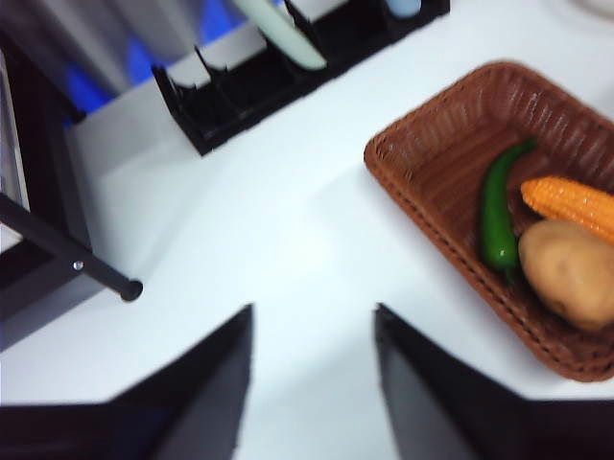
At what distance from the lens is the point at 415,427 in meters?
0.095

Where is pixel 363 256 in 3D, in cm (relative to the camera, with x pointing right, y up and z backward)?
(5.3, -2.8, -47.5)

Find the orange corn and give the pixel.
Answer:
[576,203]

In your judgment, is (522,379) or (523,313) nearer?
(523,313)

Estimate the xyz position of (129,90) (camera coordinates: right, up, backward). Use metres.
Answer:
(-0.305, 0.231, -0.722)

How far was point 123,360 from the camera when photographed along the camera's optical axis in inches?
19.16

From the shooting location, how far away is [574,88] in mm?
506

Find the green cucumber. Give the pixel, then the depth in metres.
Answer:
[499, 212], 0.424 metres

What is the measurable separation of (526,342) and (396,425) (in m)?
0.271

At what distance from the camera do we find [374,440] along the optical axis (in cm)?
38.1

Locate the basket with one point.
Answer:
(441, 144)

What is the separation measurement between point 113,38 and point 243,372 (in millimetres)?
684

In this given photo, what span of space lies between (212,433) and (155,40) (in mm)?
711

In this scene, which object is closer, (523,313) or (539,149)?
(523,313)

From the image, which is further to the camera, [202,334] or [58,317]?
[58,317]

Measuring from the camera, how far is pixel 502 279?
0.410m

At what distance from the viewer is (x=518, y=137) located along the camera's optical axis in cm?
48.6

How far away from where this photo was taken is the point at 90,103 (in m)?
0.714

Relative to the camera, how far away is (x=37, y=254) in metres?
0.422

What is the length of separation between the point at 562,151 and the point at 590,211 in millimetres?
95
